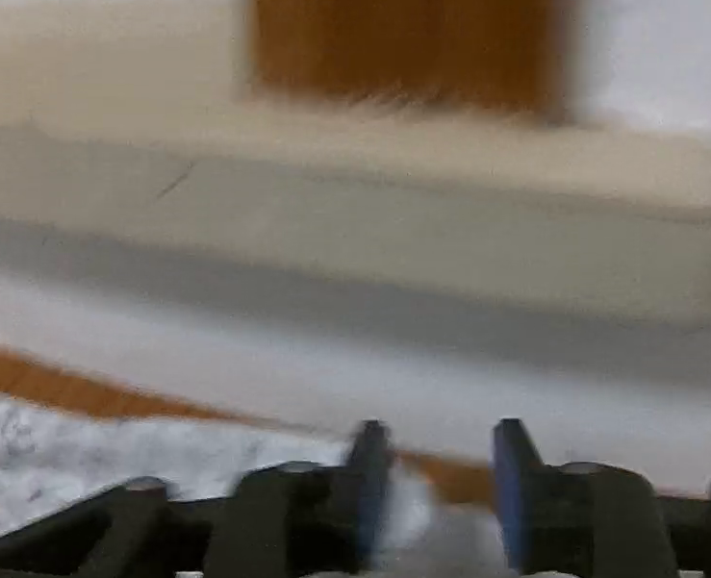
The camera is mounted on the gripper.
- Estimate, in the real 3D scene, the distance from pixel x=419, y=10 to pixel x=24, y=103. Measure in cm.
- 9.6 cm.
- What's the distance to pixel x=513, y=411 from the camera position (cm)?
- 19.9 cm.
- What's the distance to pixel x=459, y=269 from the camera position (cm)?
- 13.7 cm.
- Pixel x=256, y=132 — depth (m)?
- 0.135 m.
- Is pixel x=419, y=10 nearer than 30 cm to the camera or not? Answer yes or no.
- Yes.
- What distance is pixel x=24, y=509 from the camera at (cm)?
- 18.3 cm.
